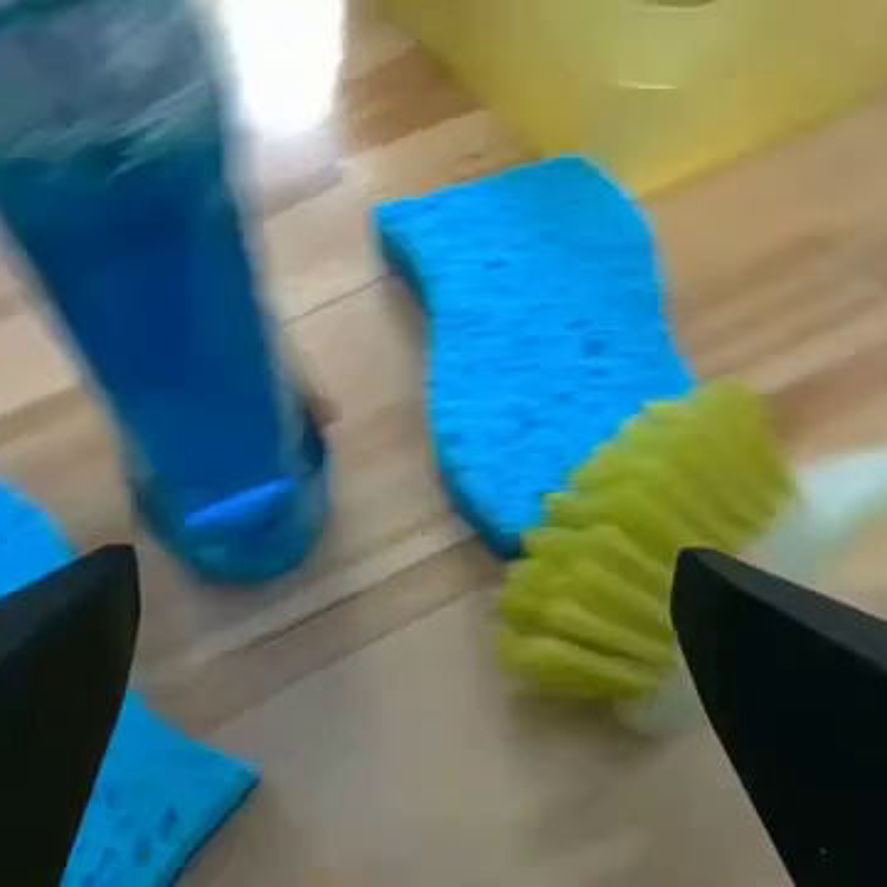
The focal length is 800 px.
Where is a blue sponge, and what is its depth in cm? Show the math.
Location: (521, 250)
Endpoints: (427, 386), (665, 320)
Apparent span = √((665 - 427)² + (386 - 320)²) = 247 px
Real span ≈ 6.3 cm
Distance = focal length × real span / apparent span = 800 × 6.3 / 247 = 20.4 cm
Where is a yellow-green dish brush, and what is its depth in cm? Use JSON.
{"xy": [691, 484], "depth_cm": 16.3}
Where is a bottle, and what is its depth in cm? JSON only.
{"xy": [72, 89], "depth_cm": 9.1}
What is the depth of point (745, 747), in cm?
9.0
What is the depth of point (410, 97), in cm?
27.1
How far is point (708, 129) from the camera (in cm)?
25.3
